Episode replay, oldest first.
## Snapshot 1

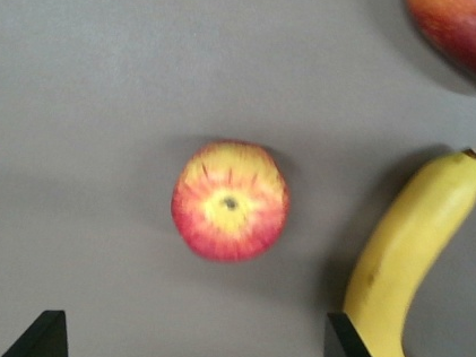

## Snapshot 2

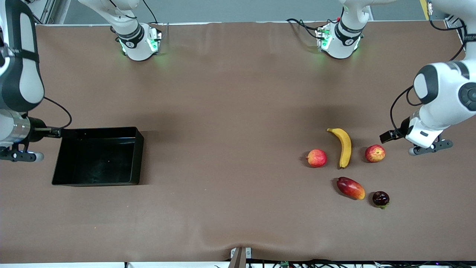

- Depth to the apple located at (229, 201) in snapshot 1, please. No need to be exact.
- about 25 cm
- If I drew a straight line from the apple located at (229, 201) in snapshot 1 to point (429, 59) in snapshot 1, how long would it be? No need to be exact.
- about 17 cm
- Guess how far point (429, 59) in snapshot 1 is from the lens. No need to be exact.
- about 29 cm
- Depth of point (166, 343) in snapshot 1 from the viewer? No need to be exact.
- about 34 cm
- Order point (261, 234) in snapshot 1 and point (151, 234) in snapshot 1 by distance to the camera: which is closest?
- point (261, 234) in snapshot 1
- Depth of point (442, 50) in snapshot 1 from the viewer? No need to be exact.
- about 27 cm
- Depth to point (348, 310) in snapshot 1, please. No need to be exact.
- about 30 cm
